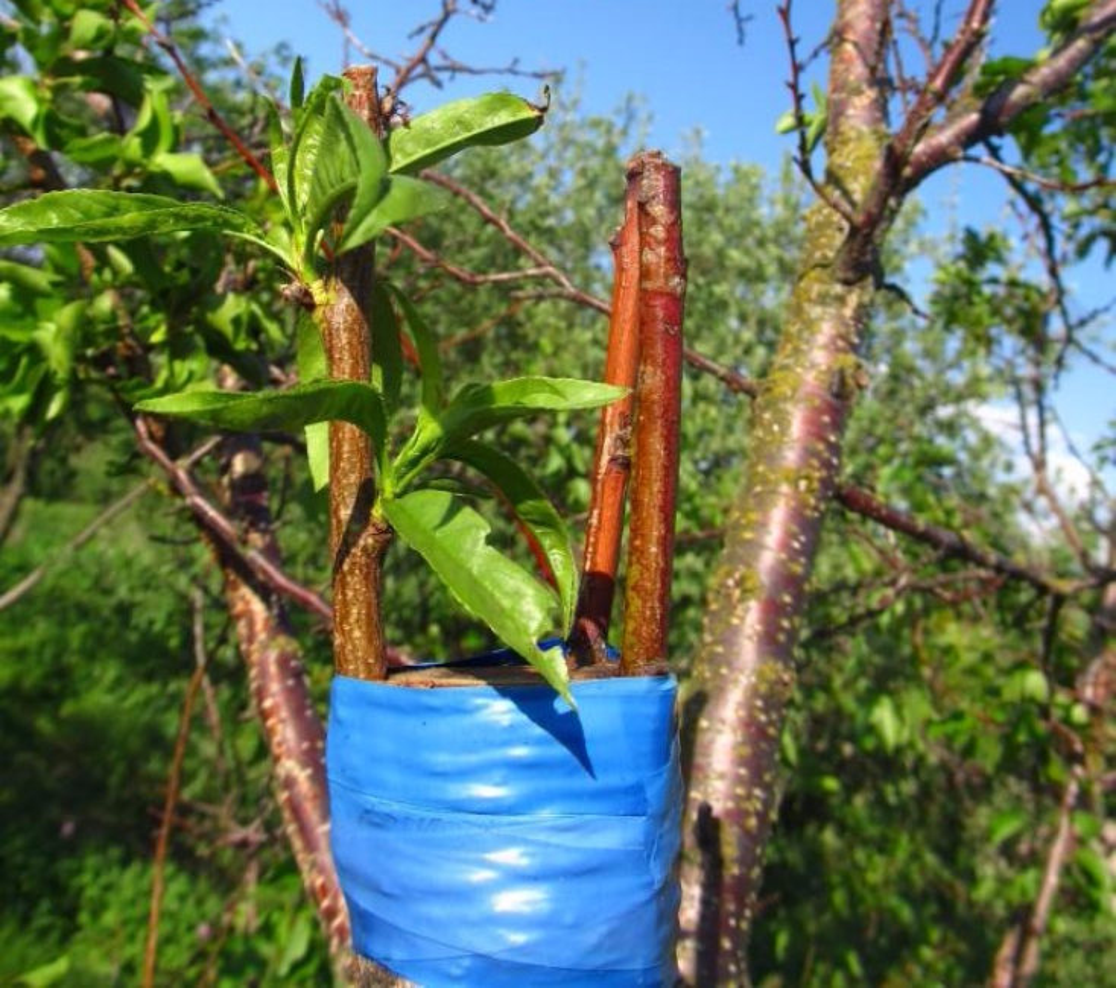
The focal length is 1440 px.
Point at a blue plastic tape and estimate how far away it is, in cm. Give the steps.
Pixel: (508, 832)
Edge pixels: (332, 792), (675, 868)
Span in the image = √((675 - 332)² + (868 - 792)²) = 351 px
Physical span ≈ 5.9 cm
Distance from the camera = focal length × physical span / span in the image = 1440 × 5.9 / 351 = 24.2 cm
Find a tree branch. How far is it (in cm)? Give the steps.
Pixel: (653, 412)
Edge pixels: (643, 672), (662, 157)
Span in the image = √((662 - 643)² + (672 - 157)²) = 515 px
Physical span ≈ 9.6 cm
Distance from the camera = focal length × physical span / span in the image = 1440 × 9.6 / 515 = 26.8 cm
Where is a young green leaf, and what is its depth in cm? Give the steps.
Pixel: (279, 408)
Edge pixels: (136, 408), (382, 408)
Span in the image = 382 - 136 = 246 px
Physical span ≈ 3.7 cm
Distance from the camera = focal length × physical span / span in the image = 1440 × 3.7 / 246 = 21.7 cm
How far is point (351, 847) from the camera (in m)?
0.251
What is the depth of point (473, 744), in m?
0.239
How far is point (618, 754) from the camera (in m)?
0.243
